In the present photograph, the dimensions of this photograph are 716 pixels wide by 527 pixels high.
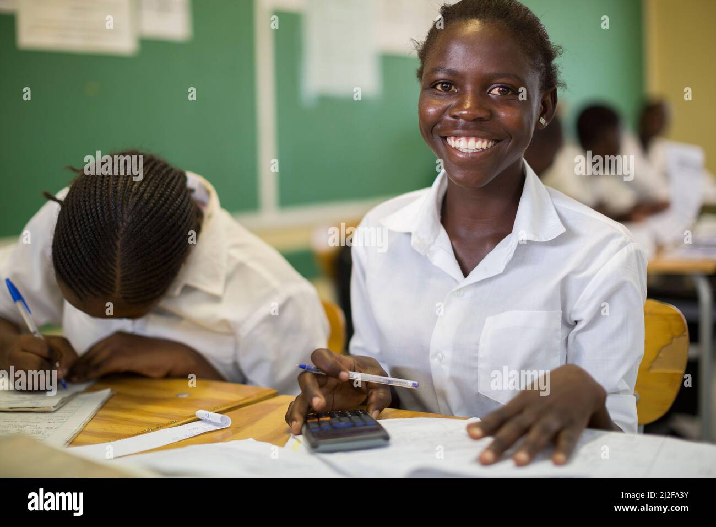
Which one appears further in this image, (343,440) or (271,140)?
(271,140)

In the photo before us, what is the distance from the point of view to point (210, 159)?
11.1 ft

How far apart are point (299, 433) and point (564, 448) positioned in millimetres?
373

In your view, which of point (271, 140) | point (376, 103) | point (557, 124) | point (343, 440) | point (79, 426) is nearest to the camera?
point (343, 440)

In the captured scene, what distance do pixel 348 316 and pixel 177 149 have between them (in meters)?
1.17

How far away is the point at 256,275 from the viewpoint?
4.79ft

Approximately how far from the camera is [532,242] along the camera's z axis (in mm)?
1210

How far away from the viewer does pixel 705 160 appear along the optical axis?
7.22m

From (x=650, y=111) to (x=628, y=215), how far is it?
229 centimetres

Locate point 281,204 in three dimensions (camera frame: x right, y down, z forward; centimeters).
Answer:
(-43, -33, 385)

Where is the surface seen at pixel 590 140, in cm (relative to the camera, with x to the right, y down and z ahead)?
(139, -74, 412)

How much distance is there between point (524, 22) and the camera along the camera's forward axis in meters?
1.17

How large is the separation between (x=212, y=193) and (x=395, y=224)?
0.43 metres

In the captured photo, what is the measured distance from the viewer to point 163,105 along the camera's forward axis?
3133 mm

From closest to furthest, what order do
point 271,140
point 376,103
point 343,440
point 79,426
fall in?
point 343,440, point 79,426, point 271,140, point 376,103

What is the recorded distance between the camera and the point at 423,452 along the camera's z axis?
2.89 feet

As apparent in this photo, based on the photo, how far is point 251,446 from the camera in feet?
3.09

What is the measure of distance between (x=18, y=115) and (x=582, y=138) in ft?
10.1

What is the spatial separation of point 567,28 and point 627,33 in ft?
4.81

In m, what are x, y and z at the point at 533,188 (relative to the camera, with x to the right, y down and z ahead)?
(0.32, -0.14, 1.25)

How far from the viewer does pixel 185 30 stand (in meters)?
3.18

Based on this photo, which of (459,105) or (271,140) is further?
(271,140)
